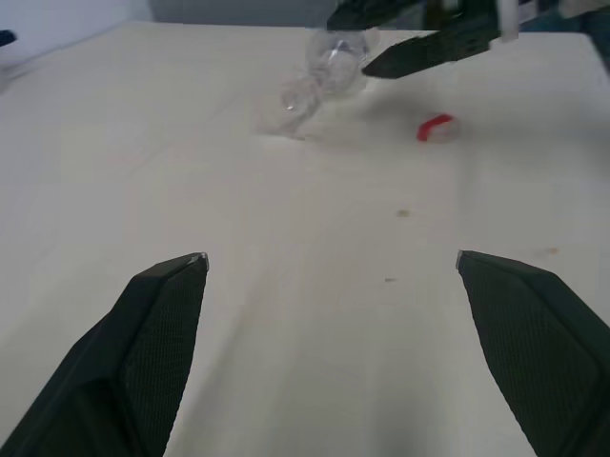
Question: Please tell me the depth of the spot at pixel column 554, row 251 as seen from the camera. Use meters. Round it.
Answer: around 0.23 meters

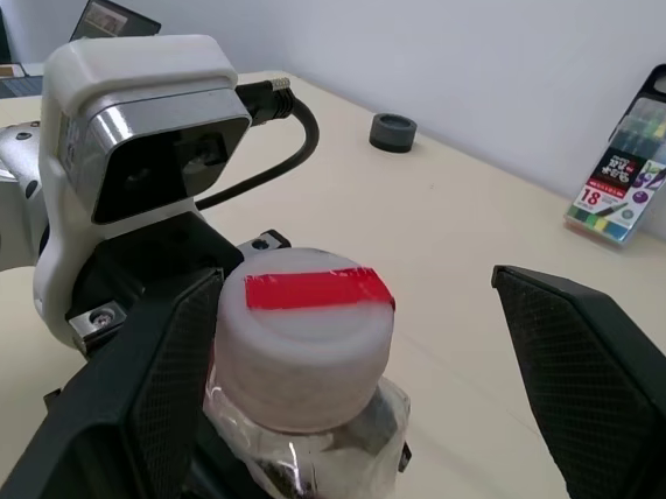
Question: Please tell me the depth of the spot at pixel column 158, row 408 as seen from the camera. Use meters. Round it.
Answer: around 0.06 meters

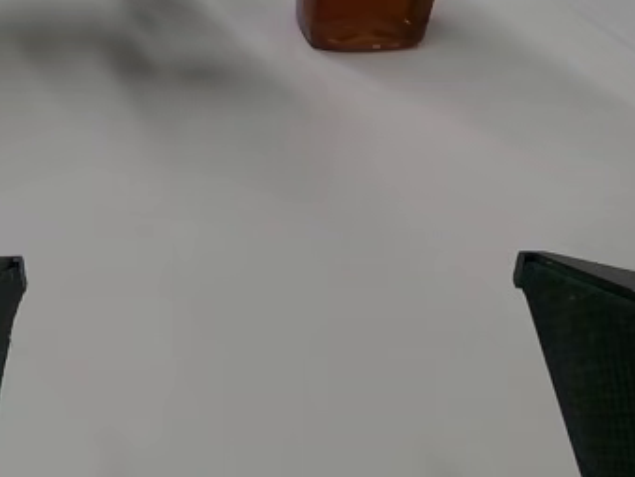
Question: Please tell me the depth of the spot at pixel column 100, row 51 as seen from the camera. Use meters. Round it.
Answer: around 0.32 meters

